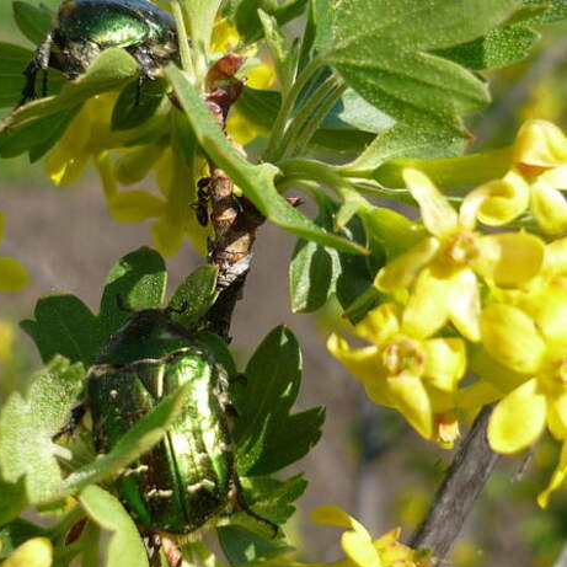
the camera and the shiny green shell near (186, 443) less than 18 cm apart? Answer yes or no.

yes

